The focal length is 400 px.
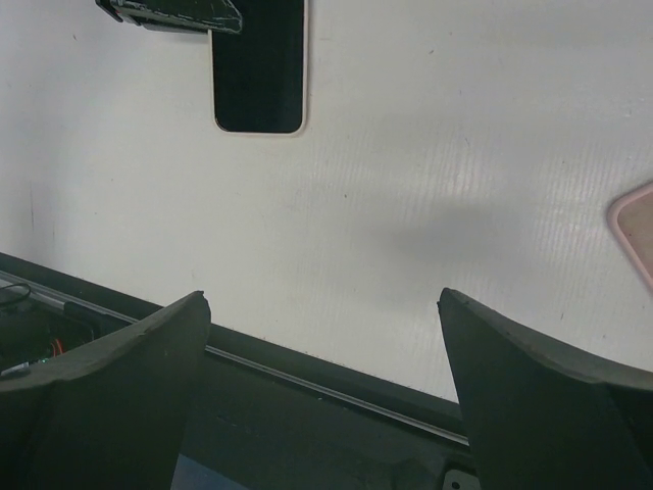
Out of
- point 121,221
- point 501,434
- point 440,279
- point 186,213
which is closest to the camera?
point 501,434

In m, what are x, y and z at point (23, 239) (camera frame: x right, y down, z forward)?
(-0.393, -0.014, 0.509)

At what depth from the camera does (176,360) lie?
0.115 m

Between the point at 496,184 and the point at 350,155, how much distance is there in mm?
111

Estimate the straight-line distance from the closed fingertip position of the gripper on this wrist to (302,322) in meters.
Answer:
0.215

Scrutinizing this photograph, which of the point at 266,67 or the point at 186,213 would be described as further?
the point at 186,213

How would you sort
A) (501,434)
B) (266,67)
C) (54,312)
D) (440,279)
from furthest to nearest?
(54,312)
(266,67)
(440,279)
(501,434)

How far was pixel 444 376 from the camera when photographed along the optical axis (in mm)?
313

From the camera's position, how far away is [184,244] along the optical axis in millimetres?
400

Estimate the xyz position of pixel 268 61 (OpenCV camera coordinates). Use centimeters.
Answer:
(-4.8, -15.4, 32.3)

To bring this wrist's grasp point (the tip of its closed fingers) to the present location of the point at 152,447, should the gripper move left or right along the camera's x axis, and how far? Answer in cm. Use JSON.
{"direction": "left", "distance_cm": 4.3}

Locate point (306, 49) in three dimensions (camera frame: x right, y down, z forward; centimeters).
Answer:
(-1.7, -16.0, 31.7)

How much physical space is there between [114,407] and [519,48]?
296 mm

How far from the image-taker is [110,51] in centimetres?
40.2

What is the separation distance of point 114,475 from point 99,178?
1.402ft

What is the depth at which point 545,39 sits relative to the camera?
0.253m

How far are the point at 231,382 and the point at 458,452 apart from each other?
22.0cm

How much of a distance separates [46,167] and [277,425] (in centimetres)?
40.1

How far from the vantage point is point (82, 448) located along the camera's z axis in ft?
0.236

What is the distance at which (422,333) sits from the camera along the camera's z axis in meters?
0.315

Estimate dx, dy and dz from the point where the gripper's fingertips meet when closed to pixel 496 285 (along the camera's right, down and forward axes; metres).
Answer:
(0.123, 0.008, 0.137)

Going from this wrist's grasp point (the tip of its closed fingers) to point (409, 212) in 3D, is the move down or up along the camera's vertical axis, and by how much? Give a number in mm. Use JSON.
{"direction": "up", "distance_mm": 46}

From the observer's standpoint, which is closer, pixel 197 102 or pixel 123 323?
pixel 197 102

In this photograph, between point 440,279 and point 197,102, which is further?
point 197,102

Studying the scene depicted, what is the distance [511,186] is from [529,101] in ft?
0.184

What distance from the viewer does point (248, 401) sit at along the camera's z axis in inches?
15.46

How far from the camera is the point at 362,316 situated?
333 millimetres
